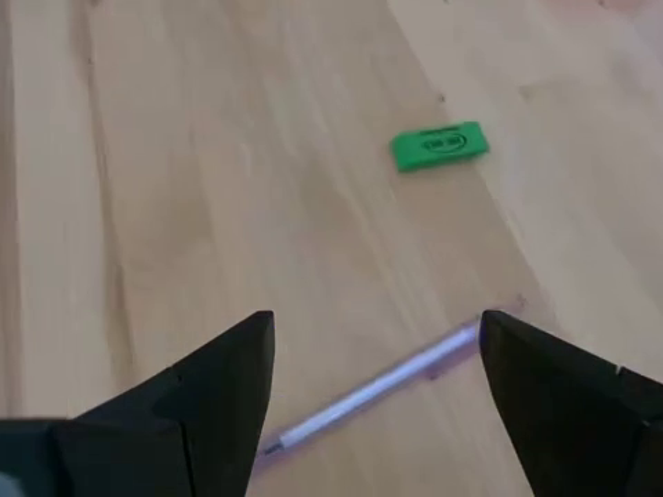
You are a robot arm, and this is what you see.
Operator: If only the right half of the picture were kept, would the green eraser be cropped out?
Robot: no
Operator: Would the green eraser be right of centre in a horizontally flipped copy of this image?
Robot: no
